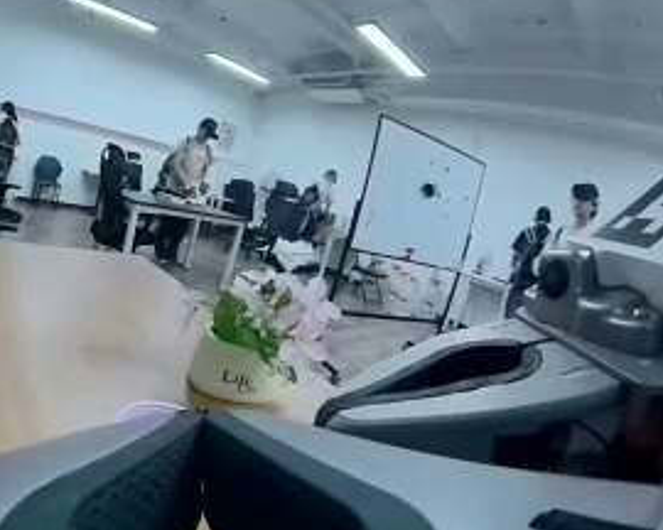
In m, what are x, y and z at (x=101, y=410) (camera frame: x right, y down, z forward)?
(-0.239, 0.170, 0.340)

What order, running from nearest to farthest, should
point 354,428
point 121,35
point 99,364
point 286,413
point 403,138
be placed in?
point 354,428 → point 99,364 → point 286,413 → point 403,138 → point 121,35

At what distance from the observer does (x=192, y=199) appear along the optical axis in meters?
3.482

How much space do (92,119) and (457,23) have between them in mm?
5299

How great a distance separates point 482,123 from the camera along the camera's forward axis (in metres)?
5.533

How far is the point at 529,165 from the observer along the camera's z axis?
5114 mm

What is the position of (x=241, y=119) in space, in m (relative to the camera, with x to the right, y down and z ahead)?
(-1.489, -2.629, 6.207)

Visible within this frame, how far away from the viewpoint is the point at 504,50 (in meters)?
4.688

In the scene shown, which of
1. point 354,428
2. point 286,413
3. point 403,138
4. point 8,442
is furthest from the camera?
point 403,138

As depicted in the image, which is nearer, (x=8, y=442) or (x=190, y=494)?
(x=190, y=494)

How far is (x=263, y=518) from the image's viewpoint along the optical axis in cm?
7.7

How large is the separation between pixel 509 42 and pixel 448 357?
18.584 feet

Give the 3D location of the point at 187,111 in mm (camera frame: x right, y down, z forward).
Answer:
(-2275, -2600, 5536)

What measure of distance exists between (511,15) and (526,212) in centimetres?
240.7

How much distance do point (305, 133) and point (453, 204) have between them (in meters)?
3.852

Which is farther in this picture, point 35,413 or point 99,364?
point 99,364

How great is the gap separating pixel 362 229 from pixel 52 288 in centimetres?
215.8

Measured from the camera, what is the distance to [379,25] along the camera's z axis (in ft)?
11.369

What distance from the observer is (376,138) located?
2470 mm

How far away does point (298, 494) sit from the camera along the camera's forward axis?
0.070m

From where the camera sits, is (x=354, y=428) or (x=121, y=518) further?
(x=354, y=428)

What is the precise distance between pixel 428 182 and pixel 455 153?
1.265 ft

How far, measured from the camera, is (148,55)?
15.970 feet
